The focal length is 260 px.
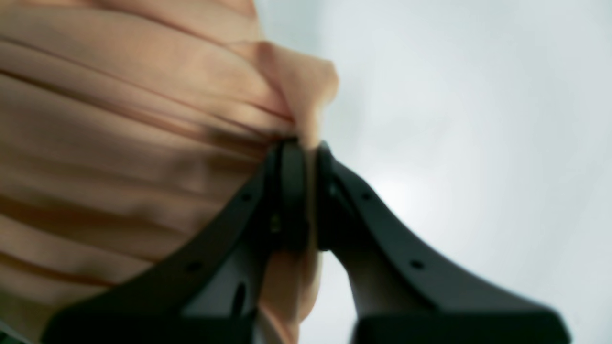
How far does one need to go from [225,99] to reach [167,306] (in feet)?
0.30

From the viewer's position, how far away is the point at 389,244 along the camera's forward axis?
0.06 metres

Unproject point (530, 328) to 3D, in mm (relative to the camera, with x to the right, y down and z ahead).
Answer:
(34, 24, 40)

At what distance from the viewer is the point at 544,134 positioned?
198mm

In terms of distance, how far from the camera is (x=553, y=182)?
0.21 m

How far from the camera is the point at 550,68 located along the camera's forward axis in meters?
0.19

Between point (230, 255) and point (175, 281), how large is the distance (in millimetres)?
13

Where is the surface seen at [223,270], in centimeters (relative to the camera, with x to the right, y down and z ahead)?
(-1.9, 2.3, 6.0)

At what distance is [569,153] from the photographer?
20.7cm

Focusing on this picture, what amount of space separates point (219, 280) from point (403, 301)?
41 mm

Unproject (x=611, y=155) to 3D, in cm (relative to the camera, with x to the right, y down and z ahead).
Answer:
(25.8, -1.5, 21.6)

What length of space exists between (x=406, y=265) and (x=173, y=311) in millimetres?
47

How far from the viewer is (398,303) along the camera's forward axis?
58 mm

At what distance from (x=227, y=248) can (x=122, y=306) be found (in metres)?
0.02

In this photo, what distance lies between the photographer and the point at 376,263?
0.219 feet

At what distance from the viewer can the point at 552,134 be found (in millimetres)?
200

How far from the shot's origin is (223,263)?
0.06 metres

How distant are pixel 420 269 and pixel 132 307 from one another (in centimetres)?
5.8
